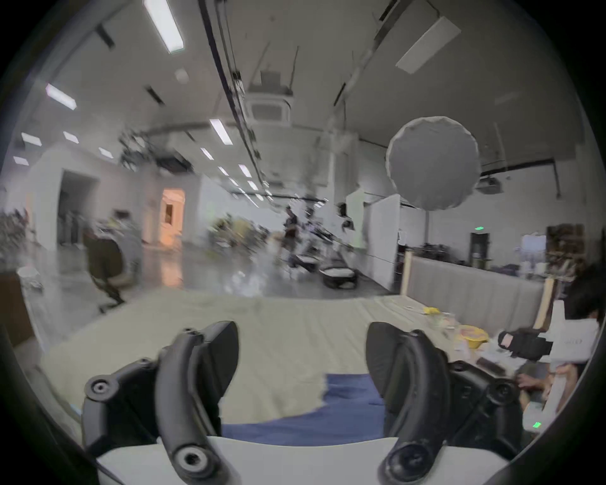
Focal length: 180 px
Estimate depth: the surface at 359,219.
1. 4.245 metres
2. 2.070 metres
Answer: 1
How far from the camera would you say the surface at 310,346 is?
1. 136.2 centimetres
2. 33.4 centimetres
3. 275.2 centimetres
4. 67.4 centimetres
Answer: 4
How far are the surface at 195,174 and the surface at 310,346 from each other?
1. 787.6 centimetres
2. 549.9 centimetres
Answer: 1
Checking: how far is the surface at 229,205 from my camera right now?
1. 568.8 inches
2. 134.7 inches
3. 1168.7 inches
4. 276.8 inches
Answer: 4
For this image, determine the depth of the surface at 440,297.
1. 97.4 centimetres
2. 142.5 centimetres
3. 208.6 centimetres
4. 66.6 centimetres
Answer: 1
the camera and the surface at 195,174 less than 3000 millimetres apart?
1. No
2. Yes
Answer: 1
